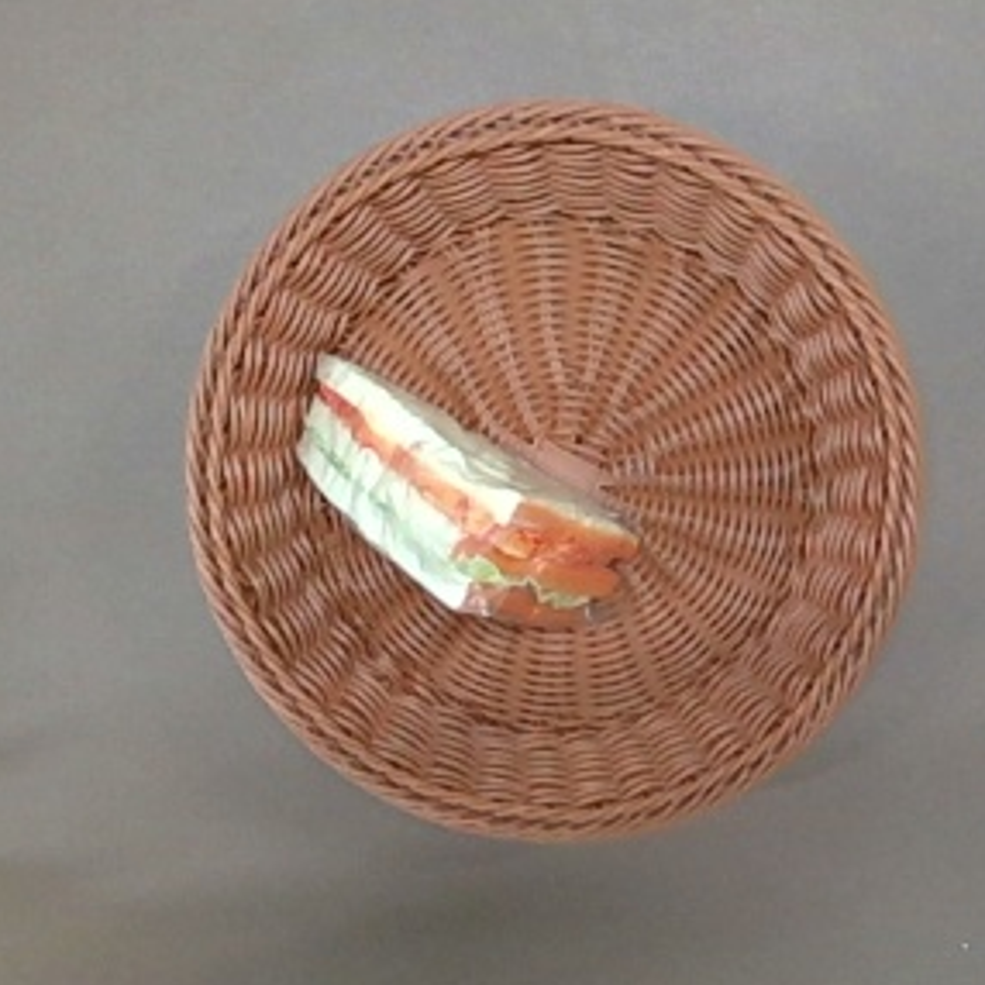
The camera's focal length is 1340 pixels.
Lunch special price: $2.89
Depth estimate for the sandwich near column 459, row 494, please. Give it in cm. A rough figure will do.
47
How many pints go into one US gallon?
There are 8 US pints in one US gallon.
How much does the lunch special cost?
$2.89
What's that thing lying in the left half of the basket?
It looks like a wrapped sandwich.
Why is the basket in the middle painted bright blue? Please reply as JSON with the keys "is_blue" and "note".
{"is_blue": false, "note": "The basket is a reddish brown, not bright blue."}
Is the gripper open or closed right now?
No gripper is visible
